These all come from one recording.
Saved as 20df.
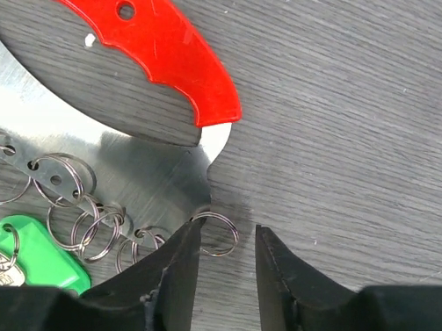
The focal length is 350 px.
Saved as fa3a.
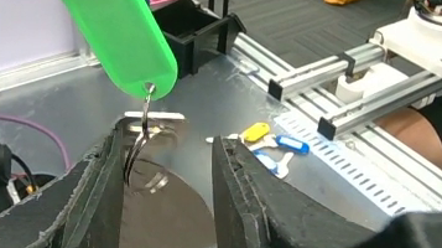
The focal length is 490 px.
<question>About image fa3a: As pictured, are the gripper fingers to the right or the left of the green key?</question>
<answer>right</answer>
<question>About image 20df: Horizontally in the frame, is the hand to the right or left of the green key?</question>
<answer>right</answer>
